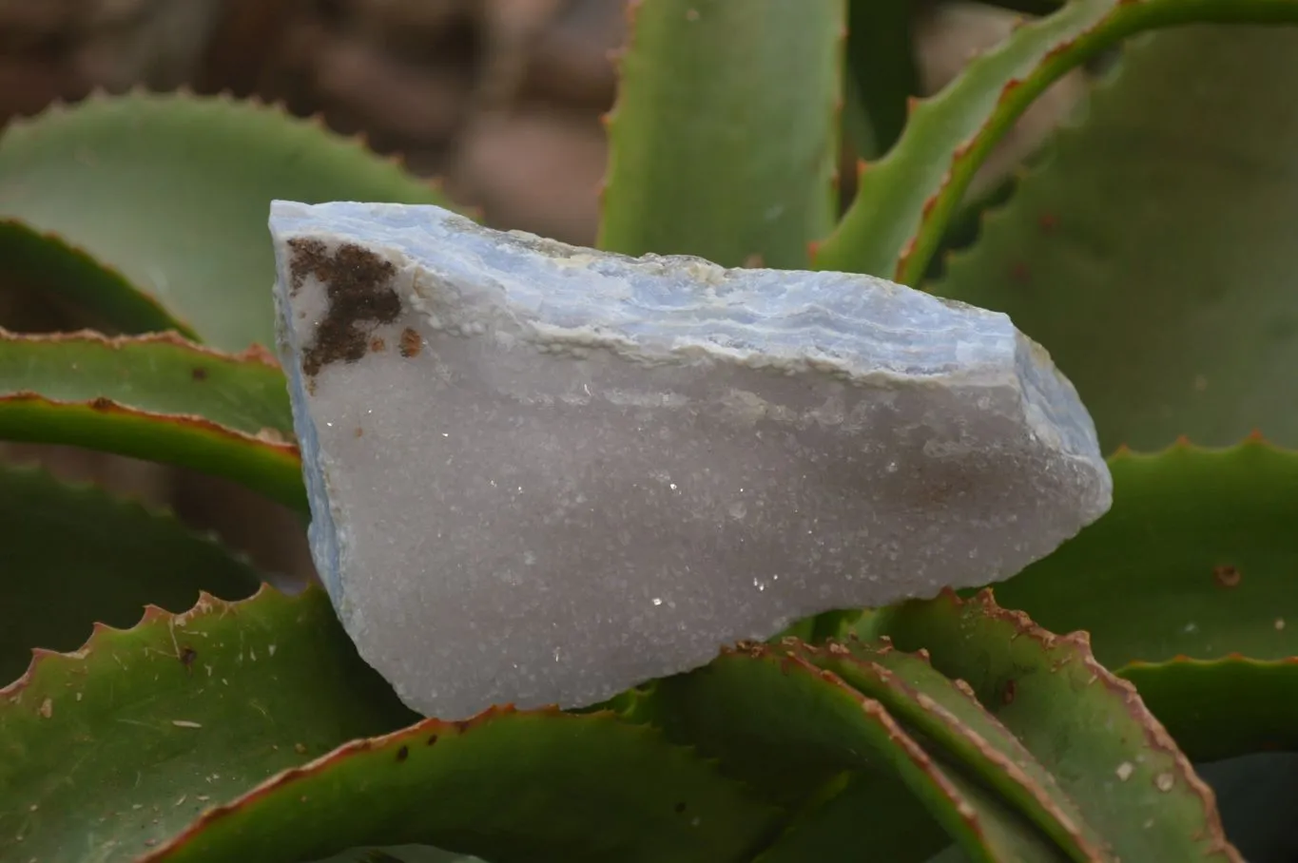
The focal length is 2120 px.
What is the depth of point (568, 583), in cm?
29.0
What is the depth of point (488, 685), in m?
0.30
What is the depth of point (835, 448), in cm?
28.5
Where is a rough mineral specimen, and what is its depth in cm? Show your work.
Location: (640, 448)
Endpoints: (296, 429), (1108, 474)
Apparent span = sqrt((1108 - 296)^2 + (474 - 429)^2) = 813 px
Actual span: about 11.0 cm
Distance from the camera = focal length * actual span / apparent span = 2120 * 11.0 / 813 = 28.7 cm
